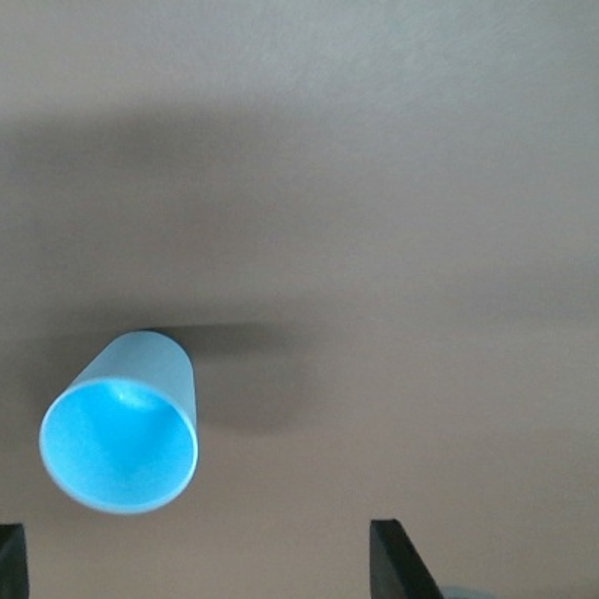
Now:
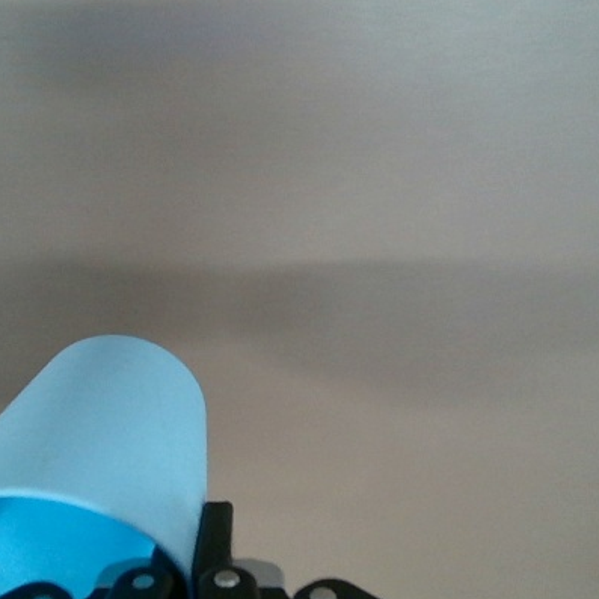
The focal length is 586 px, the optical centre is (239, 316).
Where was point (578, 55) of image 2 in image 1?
[282, 157]
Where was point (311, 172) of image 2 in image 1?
[118, 250]
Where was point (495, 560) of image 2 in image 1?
[331, 556]
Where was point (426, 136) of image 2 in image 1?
[193, 218]
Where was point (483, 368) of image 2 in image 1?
[278, 389]
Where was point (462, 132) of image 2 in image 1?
[217, 213]
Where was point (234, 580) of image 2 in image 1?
on the gripper
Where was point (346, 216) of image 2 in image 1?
[149, 279]
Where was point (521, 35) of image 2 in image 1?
[241, 147]
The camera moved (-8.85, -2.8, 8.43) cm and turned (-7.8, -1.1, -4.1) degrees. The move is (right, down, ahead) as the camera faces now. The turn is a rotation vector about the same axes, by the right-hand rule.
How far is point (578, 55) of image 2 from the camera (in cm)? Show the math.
Same point in image 1: (282, 157)
Lens distortion: small
With the camera's turn undone = (282, 157) rotated by (7.8, 1.1, 4.1) degrees = (310, 71)
Shift in x = 310 − 578 = -268 px
Pixels from centre = 310 − 239 = 71 px
Depth = (focal length × move right − pixels from centre × move ahead) ÷ shift = (586 × (-8.85) − 71 × 8.43) ÷ (-268) = (-5186.1 − 598.53) ÷ (-268) = -5784.63 ÷ (-268) = 21.6 cm
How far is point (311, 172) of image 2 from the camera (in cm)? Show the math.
Same point in image 1: (118, 250)
Lens distortion: small
With the camera's turn undone = (118, 250) rotated by (7.8, 1.1, 4.1) degrees = (135, 160)
Shift in x = 135 − 311 = -176 px
Pixels from centre = 135 − 239 = -104 px
Depth = (focal length × move right − pixels from centre × move ahead) ÷ shift = (586 × (-8.85) − (-104) × 8.43) ÷ (-176) = (-5186.1 − (-876.72)) ÷ (-176) = -4309.38 ÷ (-176) = 24.5 cm
